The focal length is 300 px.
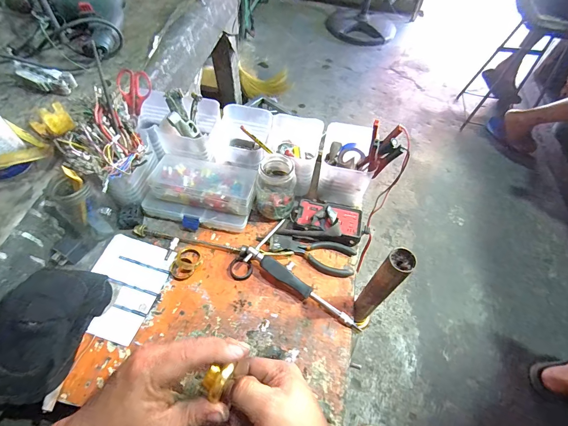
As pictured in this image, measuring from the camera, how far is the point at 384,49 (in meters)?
1.776

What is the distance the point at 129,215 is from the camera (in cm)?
48.0

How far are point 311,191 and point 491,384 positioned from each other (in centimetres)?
77.7

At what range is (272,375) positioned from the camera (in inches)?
12.07

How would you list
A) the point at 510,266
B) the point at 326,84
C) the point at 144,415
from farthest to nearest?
1. the point at 326,84
2. the point at 510,266
3. the point at 144,415

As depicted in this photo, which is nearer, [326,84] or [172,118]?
[172,118]

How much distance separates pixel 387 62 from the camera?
1714mm

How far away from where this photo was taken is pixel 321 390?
1.242 feet

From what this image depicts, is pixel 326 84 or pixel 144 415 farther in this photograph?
pixel 326 84

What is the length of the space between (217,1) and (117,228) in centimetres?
71.0

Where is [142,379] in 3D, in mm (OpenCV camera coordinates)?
(-122, 142, 260)

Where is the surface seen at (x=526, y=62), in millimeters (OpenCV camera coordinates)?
(1106, -683, 1382)

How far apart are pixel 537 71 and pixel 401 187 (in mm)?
1109

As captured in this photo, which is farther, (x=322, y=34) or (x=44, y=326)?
(x=322, y=34)

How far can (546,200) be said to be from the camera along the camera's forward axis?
1270 millimetres

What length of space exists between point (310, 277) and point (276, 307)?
0.227 feet

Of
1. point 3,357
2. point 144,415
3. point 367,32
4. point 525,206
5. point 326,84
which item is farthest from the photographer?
point 367,32

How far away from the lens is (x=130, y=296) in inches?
16.93

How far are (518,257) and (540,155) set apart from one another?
62.3cm

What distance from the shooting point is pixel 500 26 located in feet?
6.732

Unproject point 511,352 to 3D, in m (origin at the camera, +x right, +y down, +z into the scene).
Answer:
(0.667, 0.409, 0.890)

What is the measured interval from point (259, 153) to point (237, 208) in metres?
0.094

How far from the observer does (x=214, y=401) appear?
27.5 centimetres
